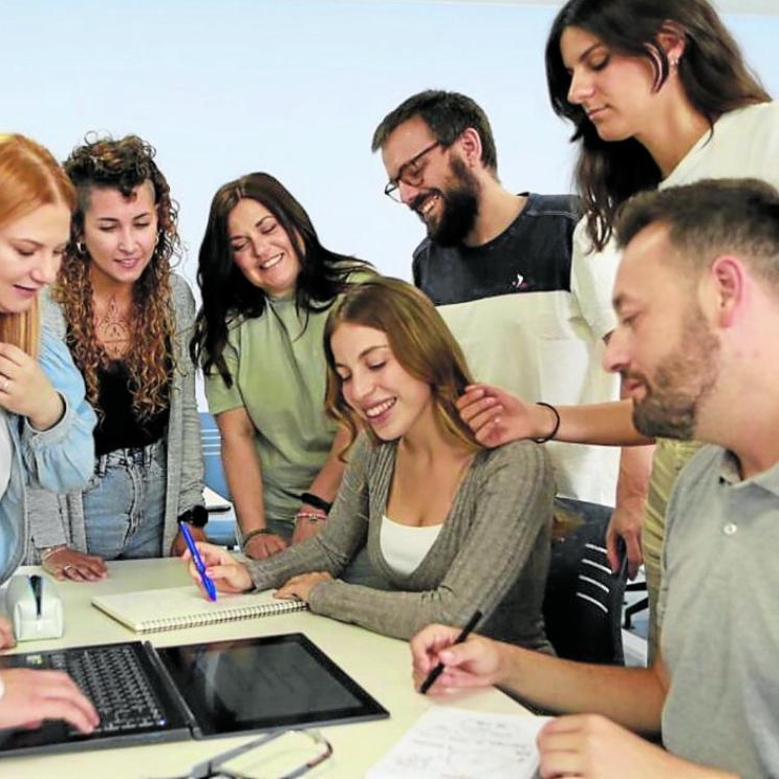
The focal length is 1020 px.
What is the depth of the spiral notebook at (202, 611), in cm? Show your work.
Opposite edges: (92, 601), (304, 607)
Real size ≈ 34.4 cm
Size in the image = sqrt((304 - 92)^2 + (607 - 601)^2) = 212 px
Distance = focal length * real size / size in the image = 1020 * 34.4 / 212 = 165.5 cm
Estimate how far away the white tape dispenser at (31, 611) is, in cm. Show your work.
Opposite edges: (35, 570), (35, 641)
Real size ≈ 10.7 cm
Size in the image = 641 - 570 = 71 px
Distance = focal length * real size / size in the image = 1020 * 10.7 / 71 = 153.7 cm
